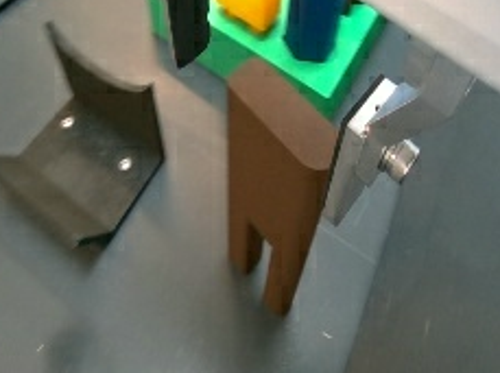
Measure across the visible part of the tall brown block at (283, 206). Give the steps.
Actual span ≈ 14.9 cm
Endpoints: (282, 79), (285, 312)
Apparent span = sqrt((285 - 282)^2 + (312 - 79)^2) = 233 px
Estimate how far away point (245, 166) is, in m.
0.193
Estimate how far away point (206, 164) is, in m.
0.335
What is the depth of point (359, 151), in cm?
10.9
